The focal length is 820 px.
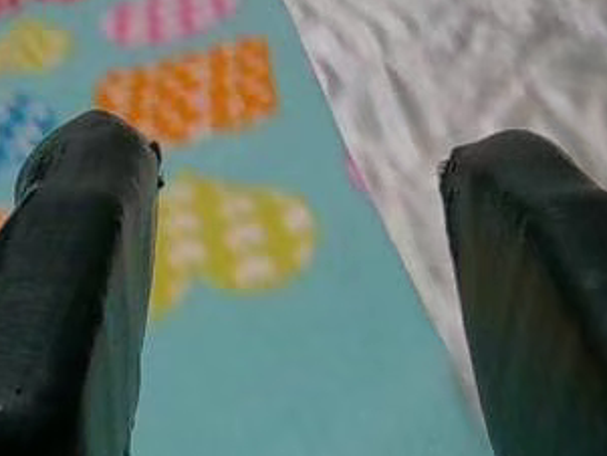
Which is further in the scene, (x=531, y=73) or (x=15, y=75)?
(x=15, y=75)

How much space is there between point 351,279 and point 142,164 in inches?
11.85

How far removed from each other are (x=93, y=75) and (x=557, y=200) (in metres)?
0.598

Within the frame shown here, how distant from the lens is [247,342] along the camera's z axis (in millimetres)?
368

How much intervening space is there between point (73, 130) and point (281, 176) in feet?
1.238

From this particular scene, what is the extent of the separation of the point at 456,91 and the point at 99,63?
297 millimetres

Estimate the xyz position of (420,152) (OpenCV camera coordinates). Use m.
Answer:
(0.065, -0.043, 0.468)

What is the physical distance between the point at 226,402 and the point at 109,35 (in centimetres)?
44.6

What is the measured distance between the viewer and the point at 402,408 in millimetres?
326

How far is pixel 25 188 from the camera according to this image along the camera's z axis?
0.261 feet

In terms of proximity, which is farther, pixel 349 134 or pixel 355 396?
pixel 349 134

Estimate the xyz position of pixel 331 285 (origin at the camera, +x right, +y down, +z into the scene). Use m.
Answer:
(0.012, 0.025, 0.388)

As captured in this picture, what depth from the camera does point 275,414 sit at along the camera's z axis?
0.333m

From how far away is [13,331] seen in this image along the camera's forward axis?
61mm

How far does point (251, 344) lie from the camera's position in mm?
367

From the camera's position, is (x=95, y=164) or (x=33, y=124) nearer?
(x=95, y=164)

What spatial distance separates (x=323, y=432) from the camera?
32.3cm

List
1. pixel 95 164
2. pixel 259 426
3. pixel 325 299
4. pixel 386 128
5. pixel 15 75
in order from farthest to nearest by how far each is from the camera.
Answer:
pixel 15 75 > pixel 386 128 > pixel 325 299 > pixel 259 426 > pixel 95 164

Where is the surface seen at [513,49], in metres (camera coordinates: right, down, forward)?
(0.136, -0.117, 0.541)

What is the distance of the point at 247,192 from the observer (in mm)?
462

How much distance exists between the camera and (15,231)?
7.1 cm

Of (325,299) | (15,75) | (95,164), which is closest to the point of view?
(95,164)

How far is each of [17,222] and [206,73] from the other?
53.7 centimetres
